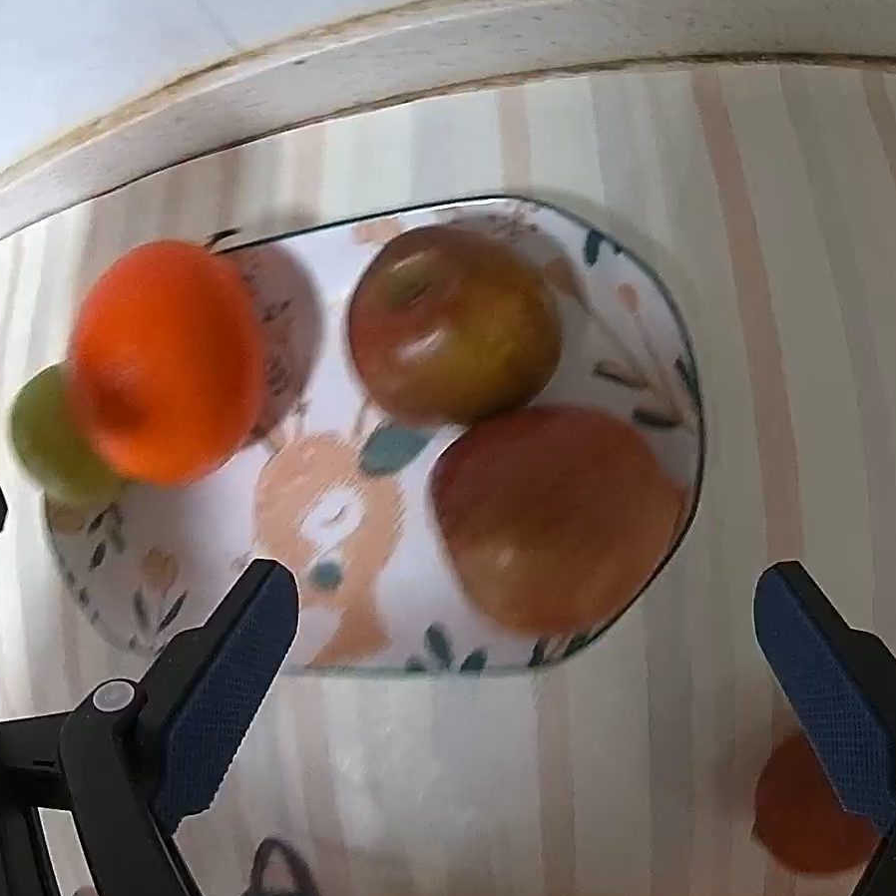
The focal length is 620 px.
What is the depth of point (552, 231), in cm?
20.4
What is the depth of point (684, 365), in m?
0.186
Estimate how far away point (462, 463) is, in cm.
15.9
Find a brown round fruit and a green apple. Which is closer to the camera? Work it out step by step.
Brown round fruit: at (558, 510), depth ~ 14.7 cm
Green apple: at (48, 446), depth ~ 18.5 cm
Compare the depths: 14.7 < 18.5
Answer: brown round fruit
